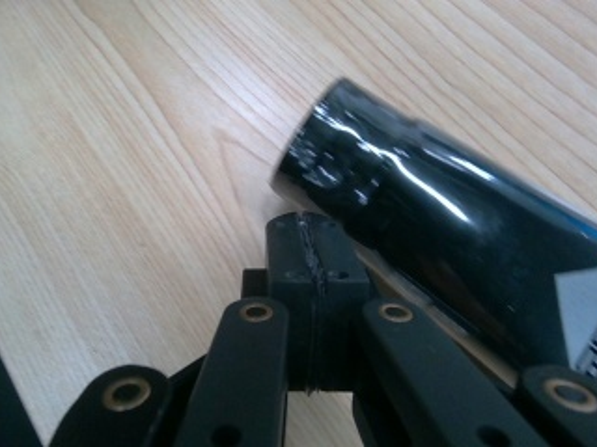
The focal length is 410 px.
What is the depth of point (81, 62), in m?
0.160
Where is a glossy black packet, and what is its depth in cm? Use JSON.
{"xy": [547, 285], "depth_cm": 9.6}
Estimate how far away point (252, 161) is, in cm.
14.0
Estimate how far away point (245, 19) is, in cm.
15.9
